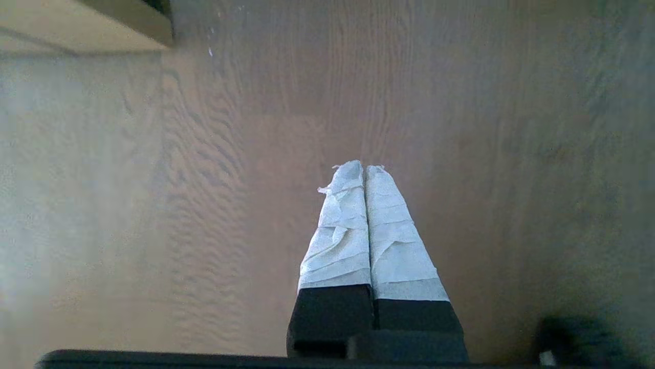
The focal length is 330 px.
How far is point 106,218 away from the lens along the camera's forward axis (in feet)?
1.904

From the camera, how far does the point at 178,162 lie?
554mm

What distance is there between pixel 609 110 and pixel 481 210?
245mm

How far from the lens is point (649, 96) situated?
1.641ft

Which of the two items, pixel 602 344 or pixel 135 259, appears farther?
pixel 135 259

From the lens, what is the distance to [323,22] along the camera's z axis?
0.504 metres

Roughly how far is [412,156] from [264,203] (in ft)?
0.838

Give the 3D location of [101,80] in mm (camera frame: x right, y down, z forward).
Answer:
(-371, -181, 535)

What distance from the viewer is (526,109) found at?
1.675 ft

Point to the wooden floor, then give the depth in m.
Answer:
(153, 205), 0.570 m

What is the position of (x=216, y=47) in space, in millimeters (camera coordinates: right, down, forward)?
(-176, -227, 518)

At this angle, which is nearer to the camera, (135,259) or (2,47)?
(2,47)

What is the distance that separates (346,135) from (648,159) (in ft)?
1.565

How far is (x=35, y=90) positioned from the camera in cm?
54.5

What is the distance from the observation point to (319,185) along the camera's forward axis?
54.6 centimetres

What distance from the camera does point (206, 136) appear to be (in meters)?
0.543

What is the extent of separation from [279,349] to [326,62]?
1.652ft
